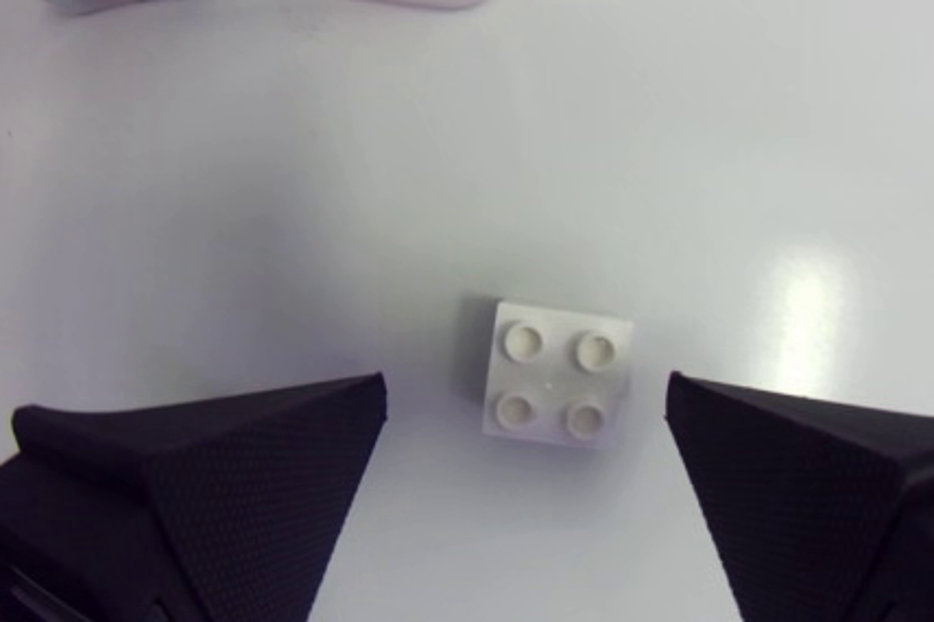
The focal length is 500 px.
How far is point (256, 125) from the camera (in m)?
0.136
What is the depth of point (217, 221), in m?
0.135
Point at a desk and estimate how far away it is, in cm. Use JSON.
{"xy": [902, 151], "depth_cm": 12.8}
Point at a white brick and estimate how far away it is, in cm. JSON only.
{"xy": [553, 376], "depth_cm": 11.1}
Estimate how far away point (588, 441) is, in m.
0.109
